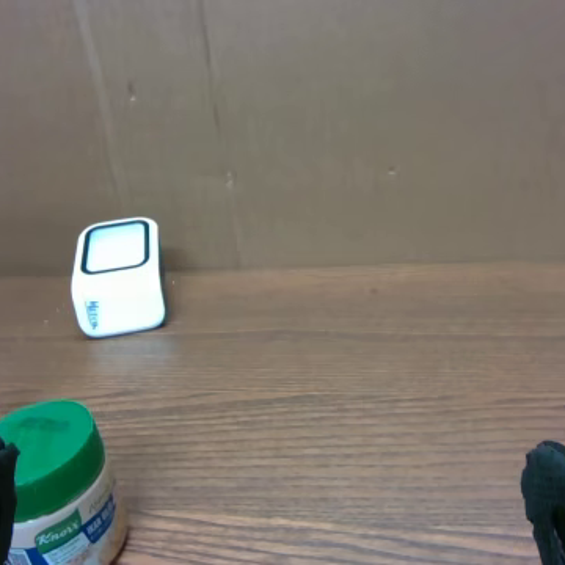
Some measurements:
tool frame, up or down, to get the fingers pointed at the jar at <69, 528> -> down
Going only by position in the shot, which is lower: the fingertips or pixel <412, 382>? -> the fingertips
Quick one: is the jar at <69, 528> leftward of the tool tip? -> yes
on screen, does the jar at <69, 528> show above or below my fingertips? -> below
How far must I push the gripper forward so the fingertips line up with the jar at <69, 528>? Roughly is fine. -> around 4 inches
